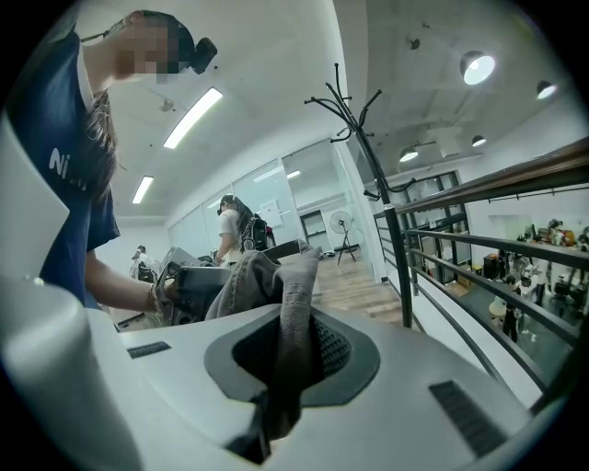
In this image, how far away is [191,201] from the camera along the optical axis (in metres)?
2.97

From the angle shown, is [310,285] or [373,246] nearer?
[310,285]

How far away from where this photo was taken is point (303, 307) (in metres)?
0.09

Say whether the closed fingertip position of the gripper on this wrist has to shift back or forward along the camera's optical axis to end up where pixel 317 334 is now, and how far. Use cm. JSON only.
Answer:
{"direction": "back", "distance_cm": 2.9}

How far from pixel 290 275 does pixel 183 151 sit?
372.4 centimetres

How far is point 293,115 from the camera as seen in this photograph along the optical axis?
1963 millimetres

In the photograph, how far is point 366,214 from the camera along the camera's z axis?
1.79 m

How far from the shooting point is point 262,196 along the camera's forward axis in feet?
7.63

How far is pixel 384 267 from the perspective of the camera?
1.78 metres

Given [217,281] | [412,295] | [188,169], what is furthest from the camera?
[188,169]

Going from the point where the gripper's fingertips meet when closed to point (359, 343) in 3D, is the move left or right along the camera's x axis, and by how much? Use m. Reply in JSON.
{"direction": "right", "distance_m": 0.037}

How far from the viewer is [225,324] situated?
6.8cm

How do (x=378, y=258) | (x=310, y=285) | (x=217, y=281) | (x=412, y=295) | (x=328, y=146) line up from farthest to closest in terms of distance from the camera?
(x=328, y=146)
(x=378, y=258)
(x=412, y=295)
(x=217, y=281)
(x=310, y=285)

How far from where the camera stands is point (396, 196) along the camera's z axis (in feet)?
14.29

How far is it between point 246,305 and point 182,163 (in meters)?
4.05

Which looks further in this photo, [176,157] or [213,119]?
[176,157]

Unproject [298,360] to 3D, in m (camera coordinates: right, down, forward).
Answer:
(0.002, 0.081, 0.072)

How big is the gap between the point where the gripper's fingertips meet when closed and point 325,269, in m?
3.58

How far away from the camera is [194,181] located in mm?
2883

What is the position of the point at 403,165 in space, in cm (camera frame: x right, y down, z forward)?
(359.8, -235.1, 367.4)

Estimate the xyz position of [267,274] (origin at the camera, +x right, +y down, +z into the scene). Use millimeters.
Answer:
(-24, 34, 116)

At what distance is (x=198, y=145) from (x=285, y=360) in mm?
3634

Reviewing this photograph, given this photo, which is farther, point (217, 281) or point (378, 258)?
point (378, 258)

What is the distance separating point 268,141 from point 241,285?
2726 millimetres

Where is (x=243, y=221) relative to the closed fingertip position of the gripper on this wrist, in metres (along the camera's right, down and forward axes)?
(-0.509, -0.194, 1.219)

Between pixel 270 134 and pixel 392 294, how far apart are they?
307.6 centimetres

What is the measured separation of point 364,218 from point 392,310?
119.6cm
